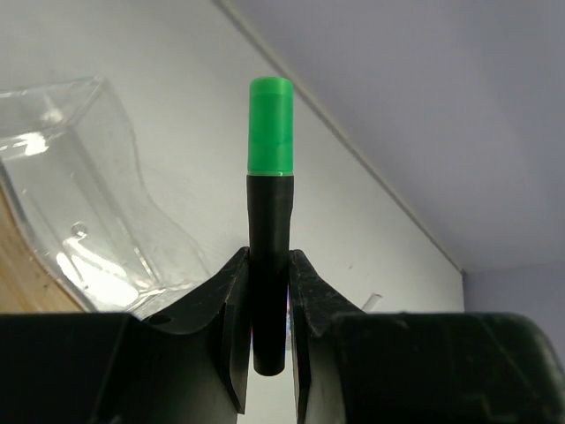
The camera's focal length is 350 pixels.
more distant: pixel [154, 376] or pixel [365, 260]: pixel [365, 260]
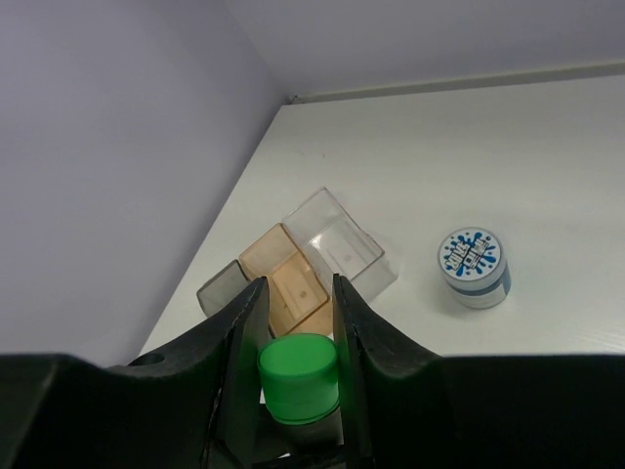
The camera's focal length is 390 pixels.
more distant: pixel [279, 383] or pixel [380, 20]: pixel [380, 20]
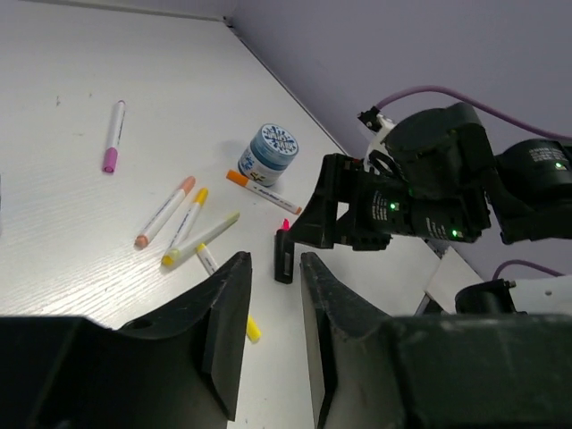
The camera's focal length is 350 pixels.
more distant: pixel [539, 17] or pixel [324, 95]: pixel [324, 95]
